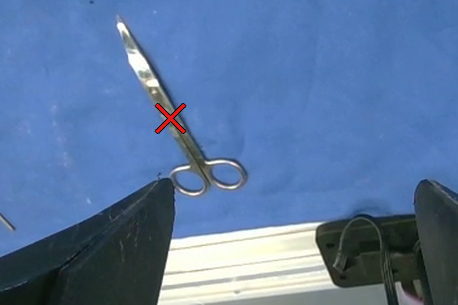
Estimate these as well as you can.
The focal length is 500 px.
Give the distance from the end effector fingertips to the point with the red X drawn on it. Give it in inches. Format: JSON {"estimate_in": 6.8}
